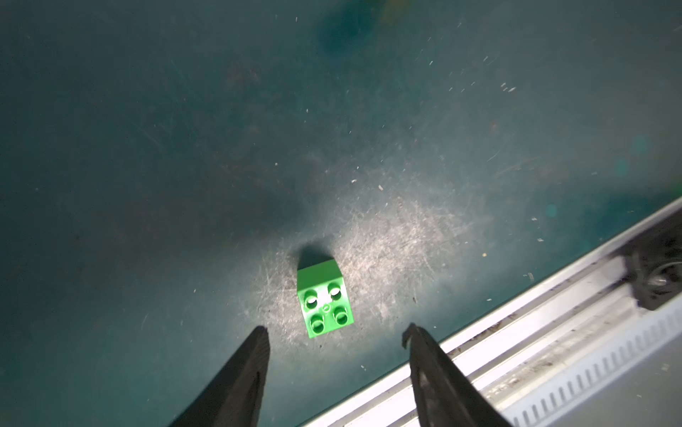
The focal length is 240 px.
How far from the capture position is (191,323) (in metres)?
0.18

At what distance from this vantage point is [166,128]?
165mm

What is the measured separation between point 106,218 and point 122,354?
92 millimetres

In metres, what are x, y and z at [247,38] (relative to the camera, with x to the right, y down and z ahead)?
(-0.064, -0.112, 0.168)

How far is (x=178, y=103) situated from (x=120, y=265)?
11.4 cm

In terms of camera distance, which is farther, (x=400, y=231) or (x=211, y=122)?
(x=400, y=231)

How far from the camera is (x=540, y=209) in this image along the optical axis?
214 mm

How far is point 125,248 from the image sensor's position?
16.6 centimetres

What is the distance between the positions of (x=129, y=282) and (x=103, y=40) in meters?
0.15

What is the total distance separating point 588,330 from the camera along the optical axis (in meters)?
0.23

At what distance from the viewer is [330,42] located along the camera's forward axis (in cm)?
17.6

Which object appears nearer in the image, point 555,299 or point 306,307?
point 306,307

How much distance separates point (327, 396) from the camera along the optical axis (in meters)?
0.20

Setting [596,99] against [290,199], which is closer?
[290,199]

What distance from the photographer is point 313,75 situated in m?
0.18

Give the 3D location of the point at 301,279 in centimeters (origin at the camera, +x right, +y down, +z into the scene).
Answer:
(-2.6, 4.7, 16.6)

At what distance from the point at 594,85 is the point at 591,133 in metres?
0.04

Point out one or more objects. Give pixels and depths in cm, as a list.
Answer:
- dark green mat (148, 148): 16.4 cm
- green brick (324, 303): 15.2 cm
- metal rail (553, 333): 22.8 cm
